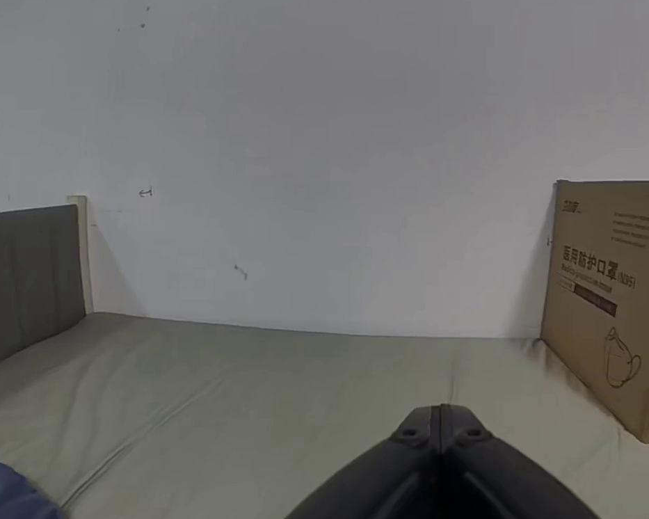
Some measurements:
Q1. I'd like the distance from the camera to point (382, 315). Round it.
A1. ~114 cm

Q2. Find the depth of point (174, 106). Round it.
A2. ~113 cm

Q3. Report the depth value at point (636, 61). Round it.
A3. ~85 cm

